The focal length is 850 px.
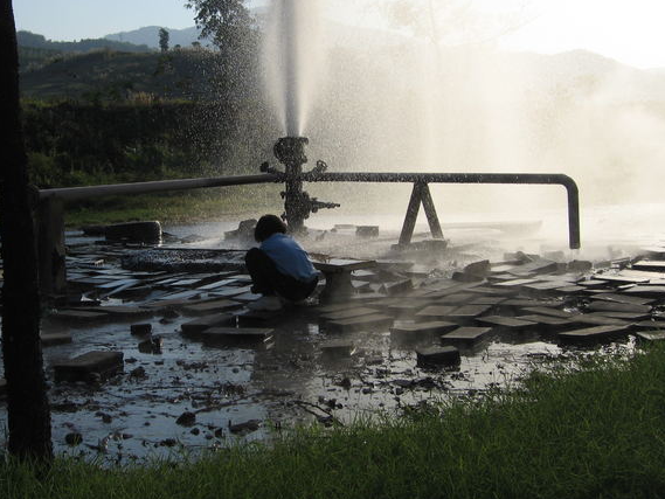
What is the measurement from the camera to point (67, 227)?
1784 cm

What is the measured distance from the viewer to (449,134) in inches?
1139

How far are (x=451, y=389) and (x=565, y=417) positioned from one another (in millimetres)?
1010

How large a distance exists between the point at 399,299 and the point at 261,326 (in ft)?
4.75

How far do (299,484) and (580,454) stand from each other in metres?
1.17

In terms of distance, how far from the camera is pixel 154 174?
1044 inches

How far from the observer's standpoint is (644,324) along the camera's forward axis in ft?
20.8

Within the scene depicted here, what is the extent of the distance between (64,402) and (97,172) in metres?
22.8

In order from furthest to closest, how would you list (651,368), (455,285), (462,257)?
(462,257) > (455,285) > (651,368)

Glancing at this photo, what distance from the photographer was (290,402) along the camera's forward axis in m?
4.74

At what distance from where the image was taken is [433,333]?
6320 millimetres

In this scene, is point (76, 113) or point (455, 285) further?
point (76, 113)

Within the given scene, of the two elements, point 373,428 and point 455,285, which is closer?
point 373,428

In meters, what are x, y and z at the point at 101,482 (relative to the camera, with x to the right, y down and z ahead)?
(-0.90, 0.90, 3.30)

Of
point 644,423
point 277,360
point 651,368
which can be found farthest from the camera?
point 277,360

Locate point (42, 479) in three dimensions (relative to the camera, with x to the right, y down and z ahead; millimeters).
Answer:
(-1136, 902, 3338)

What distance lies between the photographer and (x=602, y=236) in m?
12.9

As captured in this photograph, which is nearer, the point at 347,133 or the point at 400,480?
the point at 400,480

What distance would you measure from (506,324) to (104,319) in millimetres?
3406

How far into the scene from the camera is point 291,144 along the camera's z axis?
39.0 ft

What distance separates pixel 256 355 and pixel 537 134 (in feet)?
83.7

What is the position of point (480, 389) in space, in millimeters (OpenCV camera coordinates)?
(846, 799, 4898)

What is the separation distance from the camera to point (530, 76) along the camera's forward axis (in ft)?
109
